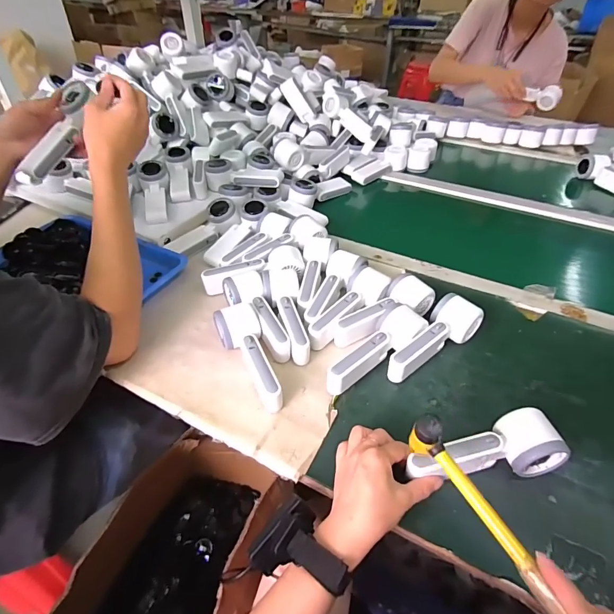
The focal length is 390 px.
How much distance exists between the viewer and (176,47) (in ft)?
3.392

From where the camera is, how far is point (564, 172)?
1169 mm

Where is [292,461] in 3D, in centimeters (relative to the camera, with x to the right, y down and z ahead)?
(-1.6, 17.5, 43.7)

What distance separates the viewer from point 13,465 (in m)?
0.521

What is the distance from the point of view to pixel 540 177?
120.2cm

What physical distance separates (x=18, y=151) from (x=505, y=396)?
2.747ft

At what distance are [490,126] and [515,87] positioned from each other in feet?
0.962

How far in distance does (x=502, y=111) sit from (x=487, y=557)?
157.2cm

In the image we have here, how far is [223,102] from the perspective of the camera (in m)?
0.999

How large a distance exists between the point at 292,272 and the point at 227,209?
23.2cm

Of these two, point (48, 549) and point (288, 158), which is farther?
point (288, 158)

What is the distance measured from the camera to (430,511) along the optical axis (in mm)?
393

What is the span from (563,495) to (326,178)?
2.479 ft

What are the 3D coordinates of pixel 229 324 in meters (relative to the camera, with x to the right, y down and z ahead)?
(-0.106, 0.024, 0.528)

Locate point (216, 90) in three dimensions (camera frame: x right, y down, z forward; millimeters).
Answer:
(-232, -552, 984)

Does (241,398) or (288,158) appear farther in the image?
(288,158)

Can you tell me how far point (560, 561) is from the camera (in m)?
0.369

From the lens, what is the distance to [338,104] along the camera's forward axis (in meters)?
1.003

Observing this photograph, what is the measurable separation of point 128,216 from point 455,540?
55.7 centimetres

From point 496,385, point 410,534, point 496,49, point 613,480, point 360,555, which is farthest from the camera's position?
point 496,49

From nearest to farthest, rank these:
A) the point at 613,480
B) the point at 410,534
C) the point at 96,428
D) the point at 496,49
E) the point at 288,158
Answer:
the point at 410,534 → the point at 613,480 → the point at 96,428 → the point at 288,158 → the point at 496,49

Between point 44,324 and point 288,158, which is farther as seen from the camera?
point 288,158

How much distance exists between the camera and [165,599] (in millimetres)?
799
